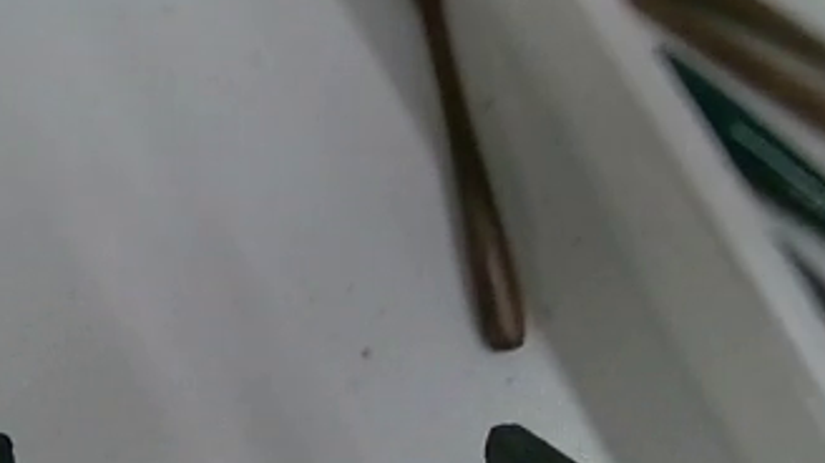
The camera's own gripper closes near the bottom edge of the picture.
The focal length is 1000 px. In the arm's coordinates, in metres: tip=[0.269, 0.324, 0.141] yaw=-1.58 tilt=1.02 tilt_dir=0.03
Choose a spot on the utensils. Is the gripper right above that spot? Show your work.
Utensils: at (783, 172)
Spot straight below the gripper: (299, 458)
Error right in the picture: about 0.127 m
Error up in the picture: about 0.070 m
Picture right, in the arm's axes = (cos(yaw), sin(yaw)) = (cos(-1.58), sin(-1.58)) = (-0.009, -1.000)
Picture up, in the arm's axes = (-sin(yaw), cos(yaw)) = (1.000, -0.009)
Move = error right * picture right + error up * picture up = 0.127 * (-0.009, -1.000) + 0.070 * (1.000, -0.009) = (0.069, -0.128) m
New position = tip + move = (0.269, 0.324) + (0.069, -0.128) = (0.338, 0.196) m
Distance to move = sqrt(0.069^2 + (-0.128)^2) = 0.145 m
Lined up (within 0.02 m)? 0.145 >= 0.02, so no
